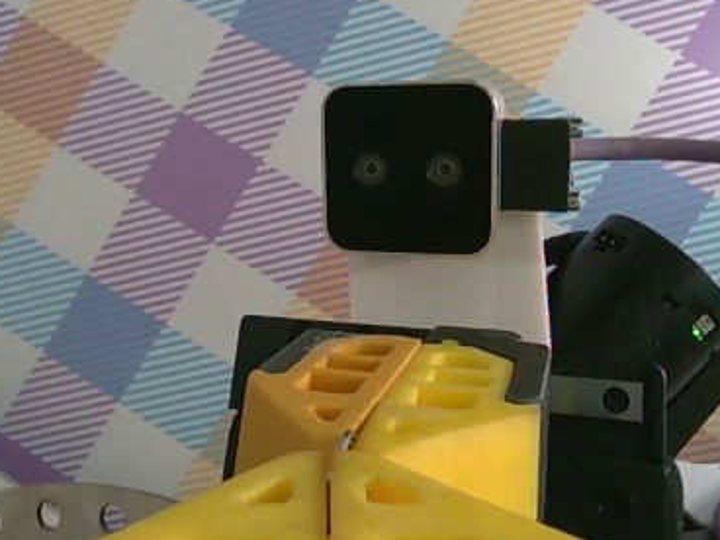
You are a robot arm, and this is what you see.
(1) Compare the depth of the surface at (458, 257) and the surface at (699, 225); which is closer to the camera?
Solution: The closer one is the surface at (458, 257).
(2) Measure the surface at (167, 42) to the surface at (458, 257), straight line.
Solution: It comes to 22.5 inches.
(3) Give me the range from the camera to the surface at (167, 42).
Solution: It's roughly 26.9 inches from the lens.
